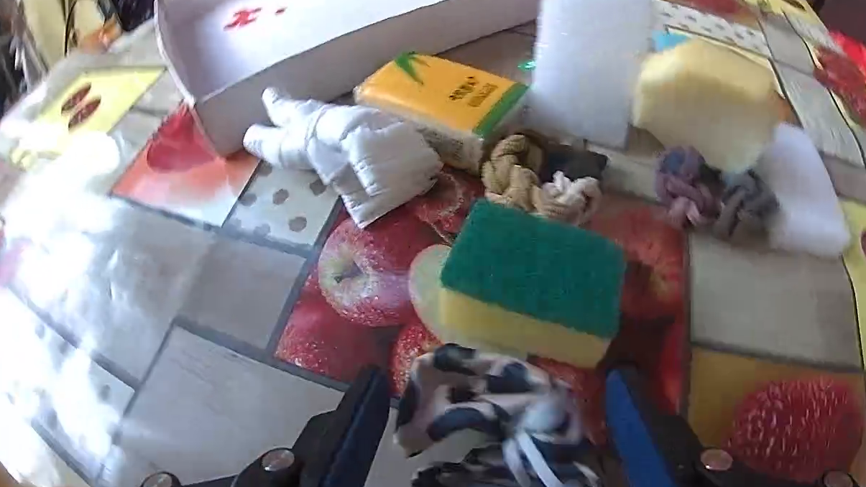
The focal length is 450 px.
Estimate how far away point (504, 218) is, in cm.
14.5
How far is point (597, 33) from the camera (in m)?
0.170
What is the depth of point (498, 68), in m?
0.249
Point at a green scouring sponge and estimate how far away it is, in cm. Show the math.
Position in the image: (532, 285)
Edge pixels: (446, 260), (618, 310)
Size in the image = sqrt((618 - 446)^2 + (310 - 260)^2) = 179 px
Actual size: about 5.5 cm
Depth = focal length * actual size / size in the image = 450 * 5.5 / 179 = 13.8 cm
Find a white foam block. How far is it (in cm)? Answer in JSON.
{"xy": [596, 13], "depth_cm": 16.5}
